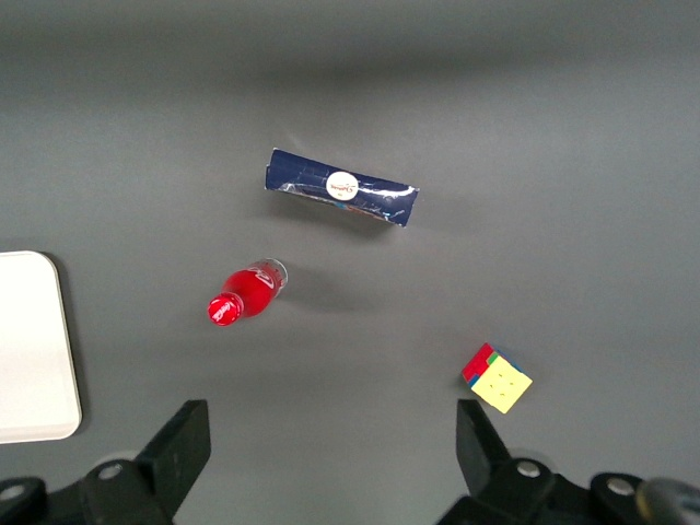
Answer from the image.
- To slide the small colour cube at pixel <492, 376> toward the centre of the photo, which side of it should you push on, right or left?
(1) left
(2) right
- 2
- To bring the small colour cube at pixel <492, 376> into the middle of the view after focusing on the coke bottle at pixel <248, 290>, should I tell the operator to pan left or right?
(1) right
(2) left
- 1
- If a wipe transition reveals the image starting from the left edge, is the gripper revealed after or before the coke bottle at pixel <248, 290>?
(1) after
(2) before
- 1
